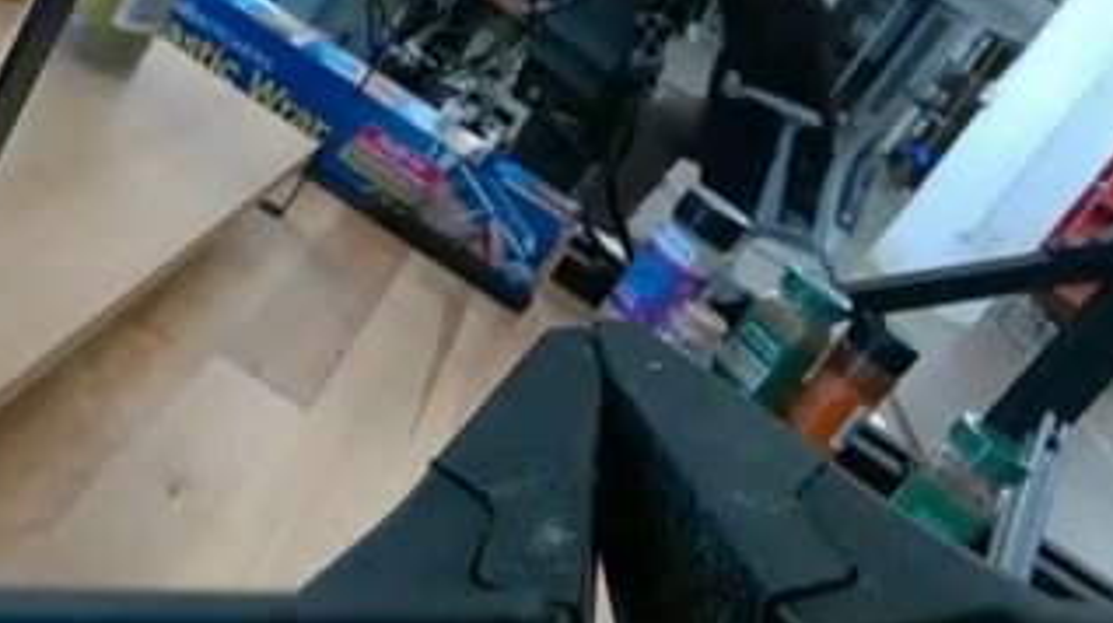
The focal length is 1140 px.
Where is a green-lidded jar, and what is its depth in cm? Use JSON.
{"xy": [764, 358], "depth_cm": 67.5}
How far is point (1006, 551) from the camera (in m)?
0.685
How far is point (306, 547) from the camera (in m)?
0.368
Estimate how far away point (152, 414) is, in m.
0.384
